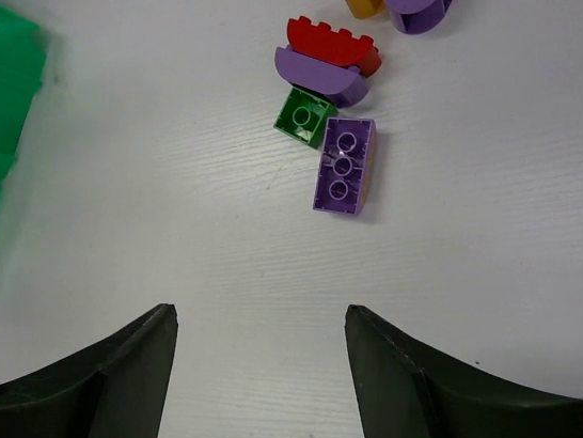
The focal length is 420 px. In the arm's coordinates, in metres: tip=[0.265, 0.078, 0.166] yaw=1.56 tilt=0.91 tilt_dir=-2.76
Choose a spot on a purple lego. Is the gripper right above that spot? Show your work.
Purple lego: at (344, 88)
Where the gripper would land: (369, 275)
Offset right in the picture ≈ -0.007 m
Offset up in the picture ≈ 0.122 m
Picture right, in the arm's axes = (cos(yaw), sin(yaw)) = (cos(1.56), sin(1.56)) = (0.011, 1.000)
Picture up, in the arm's axes = (-sin(yaw), cos(yaw)) = (-1.000, 0.011)
Move = offset right × picture right + offset up × picture up = -0.007 × (0.011, 1.000) + 0.122 × (-1.000, 0.011) = (-0.122, -0.006) m
Goal = tip + move = (0.265, 0.078) + (-0.122, -0.006) = (0.143, 0.072) m
Length of the move = √((-0.122)² + (-0.006)²) = 0.122 m
Lined up (within 0.02 m)? 0.122 ≥ 0.02, so no
